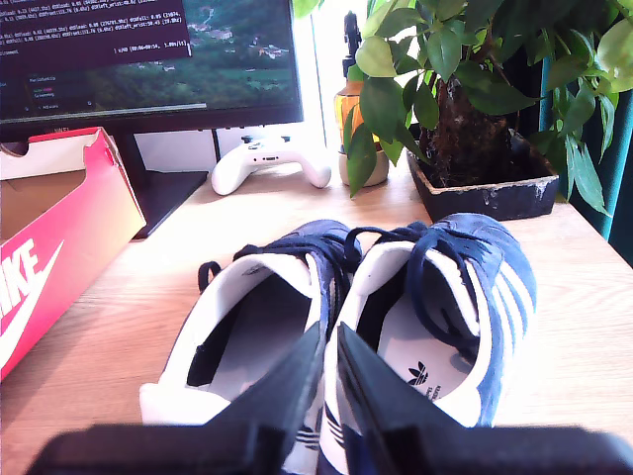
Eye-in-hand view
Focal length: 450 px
From the blue shoes seen at column 366, row 308, how far is the point at column 588, row 268? A rough figure will do. Answer: They're about 8 in apart.
the camera and the potted plant seen at column 465, row 99 more than 8 in apart? Answer: Yes.
For this image, determine the depth of the blue shoes seen at column 366, row 308. A rough figure will do. Answer: The depth is 10 in.
Seen from the camera, which is farther off, the point at column 588, row 268 or the point at column 246, row 322? Answer: Looks like the point at column 588, row 268.
Depth check: which is nearer the camera, the point at column 565, row 245 or the point at column 48, row 200? Answer: The point at column 565, row 245 is closer to the camera.
